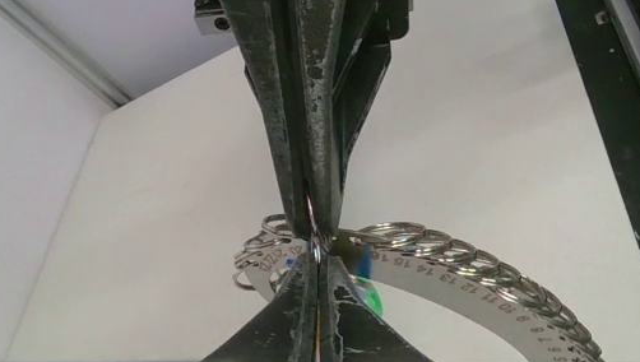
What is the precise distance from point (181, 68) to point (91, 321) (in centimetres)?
45.8

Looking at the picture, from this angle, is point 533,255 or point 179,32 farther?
point 179,32

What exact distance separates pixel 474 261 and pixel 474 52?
0.39m

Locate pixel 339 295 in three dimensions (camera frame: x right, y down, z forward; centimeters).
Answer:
(0.4, 2.3, 11.0)

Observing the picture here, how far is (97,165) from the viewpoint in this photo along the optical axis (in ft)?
2.74

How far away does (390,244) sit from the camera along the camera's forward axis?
170 millimetres

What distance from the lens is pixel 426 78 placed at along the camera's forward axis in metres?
0.54

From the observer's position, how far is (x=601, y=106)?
418 millimetres

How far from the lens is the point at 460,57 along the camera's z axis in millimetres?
527

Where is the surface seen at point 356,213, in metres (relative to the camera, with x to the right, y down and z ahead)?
(0.032, 0.029, 0.486)

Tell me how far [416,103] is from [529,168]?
0.14 m

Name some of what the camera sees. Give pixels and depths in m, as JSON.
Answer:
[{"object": "blue key", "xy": [365, 263], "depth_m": 0.171}]

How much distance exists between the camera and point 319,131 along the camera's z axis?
0.489ft

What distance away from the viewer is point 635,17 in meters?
0.43

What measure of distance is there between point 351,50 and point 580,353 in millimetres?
126

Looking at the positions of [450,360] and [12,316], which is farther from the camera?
[12,316]

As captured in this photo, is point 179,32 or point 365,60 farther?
point 179,32

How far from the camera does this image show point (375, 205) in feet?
1.56
